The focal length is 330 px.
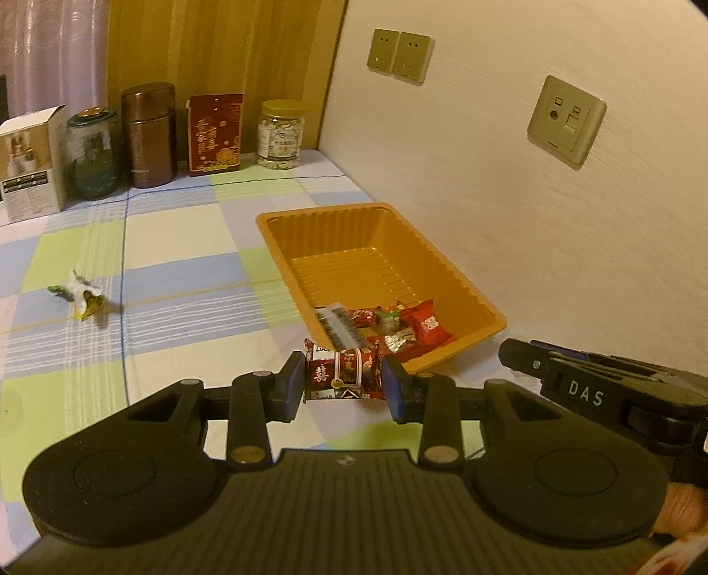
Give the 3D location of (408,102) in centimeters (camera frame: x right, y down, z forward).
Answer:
(11.1, -30.3, 50.4)

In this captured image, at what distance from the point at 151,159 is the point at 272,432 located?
1.730 ft

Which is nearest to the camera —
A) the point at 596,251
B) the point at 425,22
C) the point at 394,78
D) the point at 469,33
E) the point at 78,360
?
the point at 78,360

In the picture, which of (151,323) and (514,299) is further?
(514,299)

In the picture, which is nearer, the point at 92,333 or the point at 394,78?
the point at 92,333

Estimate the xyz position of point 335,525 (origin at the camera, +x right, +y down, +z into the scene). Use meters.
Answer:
(-0.001, 0.039, 0.043)

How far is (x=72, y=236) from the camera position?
40.6cm

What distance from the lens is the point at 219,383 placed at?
30.1 centimetres

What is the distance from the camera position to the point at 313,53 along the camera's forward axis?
0.618 m

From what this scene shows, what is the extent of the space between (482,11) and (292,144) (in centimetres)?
45.7

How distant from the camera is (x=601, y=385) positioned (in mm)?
102

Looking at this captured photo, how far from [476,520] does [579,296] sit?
38.4 centimetres

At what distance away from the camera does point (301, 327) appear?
1.231 ft

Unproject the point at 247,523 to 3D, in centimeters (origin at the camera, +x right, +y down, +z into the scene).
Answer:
(-1.6, 4.0, 4.2)

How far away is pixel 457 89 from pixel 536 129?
148mm

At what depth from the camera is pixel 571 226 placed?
0.316 metres

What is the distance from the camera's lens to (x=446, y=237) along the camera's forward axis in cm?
50.1

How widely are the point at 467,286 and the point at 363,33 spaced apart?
0.554 m

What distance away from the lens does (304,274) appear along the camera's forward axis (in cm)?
44.2

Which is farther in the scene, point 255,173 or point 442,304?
point 255,173

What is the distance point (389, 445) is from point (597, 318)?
27.8 centimetres

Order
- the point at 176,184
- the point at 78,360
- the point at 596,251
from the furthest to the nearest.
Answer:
the point at 176,184
the point at 596,251
the point at 78,360

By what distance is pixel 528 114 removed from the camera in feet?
1.071
